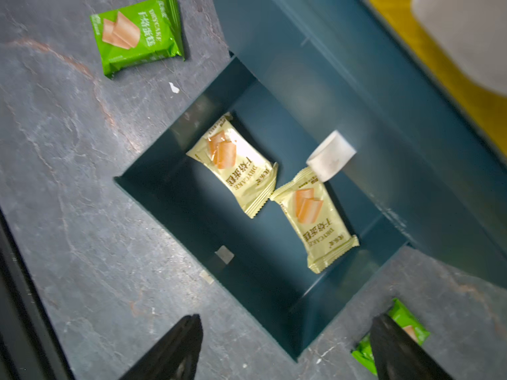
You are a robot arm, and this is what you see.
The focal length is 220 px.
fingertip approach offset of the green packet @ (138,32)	18.1 centimetres
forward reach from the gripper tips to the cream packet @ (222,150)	14.2 centimetres
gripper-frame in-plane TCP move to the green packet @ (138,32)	Left 13.7 centimetres; up 12.4 centimetres
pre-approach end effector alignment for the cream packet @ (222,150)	Left 6.1 centimetres; up 3.2 centimetres
